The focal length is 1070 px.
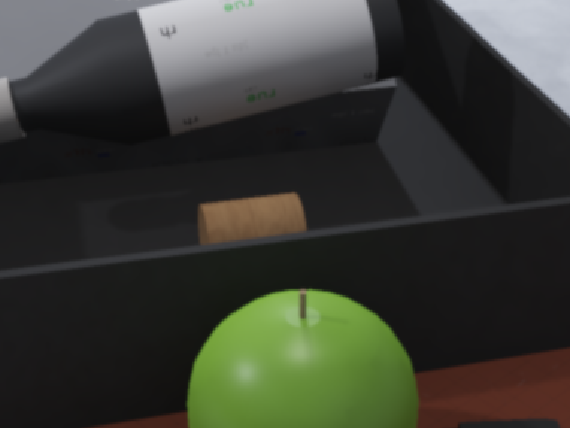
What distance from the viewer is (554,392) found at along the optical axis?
445 millimetres

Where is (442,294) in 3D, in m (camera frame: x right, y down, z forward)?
(0.064, 0.033, 0.439)

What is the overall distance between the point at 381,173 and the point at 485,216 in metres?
0.18

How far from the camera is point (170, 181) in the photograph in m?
0.60

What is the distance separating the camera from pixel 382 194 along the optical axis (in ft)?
1.92

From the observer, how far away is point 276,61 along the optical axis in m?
0.51

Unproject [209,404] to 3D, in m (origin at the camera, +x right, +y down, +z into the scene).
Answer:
(-0.025, 0.063, 0.359)

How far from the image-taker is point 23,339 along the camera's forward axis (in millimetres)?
403

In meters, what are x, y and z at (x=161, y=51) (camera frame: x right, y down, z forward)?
(-0.057, -0.076, 0.501)

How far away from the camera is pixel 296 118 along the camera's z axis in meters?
0.60

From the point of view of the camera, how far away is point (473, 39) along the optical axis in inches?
23.30

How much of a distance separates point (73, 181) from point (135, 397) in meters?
0.20

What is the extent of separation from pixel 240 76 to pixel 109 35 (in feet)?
0.21

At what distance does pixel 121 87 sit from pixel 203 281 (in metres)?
0.13

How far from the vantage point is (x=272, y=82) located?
1.689ft

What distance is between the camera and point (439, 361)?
456 millimetres

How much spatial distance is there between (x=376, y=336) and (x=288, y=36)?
0.630ft
